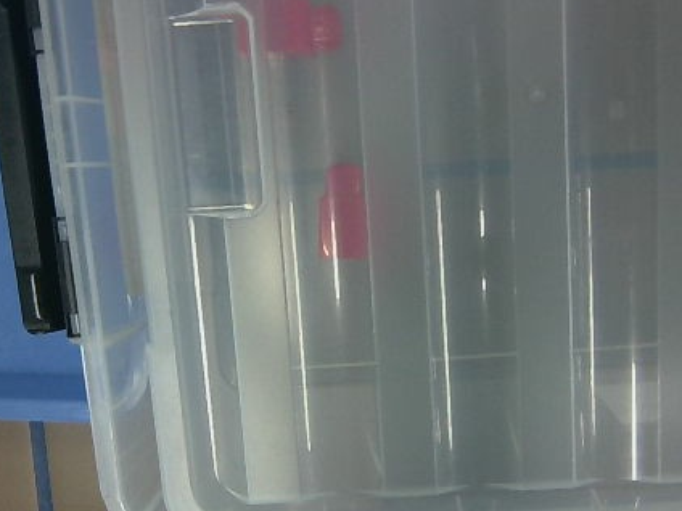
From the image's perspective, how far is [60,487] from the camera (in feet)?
1.699

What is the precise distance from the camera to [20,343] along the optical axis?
503mm

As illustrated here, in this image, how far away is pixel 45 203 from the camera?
350 millimetres

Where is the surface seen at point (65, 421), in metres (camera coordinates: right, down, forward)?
(-0.189, 0.114, 0.511)

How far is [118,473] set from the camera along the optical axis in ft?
1.109

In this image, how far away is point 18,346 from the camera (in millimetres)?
504

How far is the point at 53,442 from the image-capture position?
20.23 inches

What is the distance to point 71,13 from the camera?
32.0cm

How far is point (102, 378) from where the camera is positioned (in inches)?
13.14

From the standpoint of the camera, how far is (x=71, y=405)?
0.483m
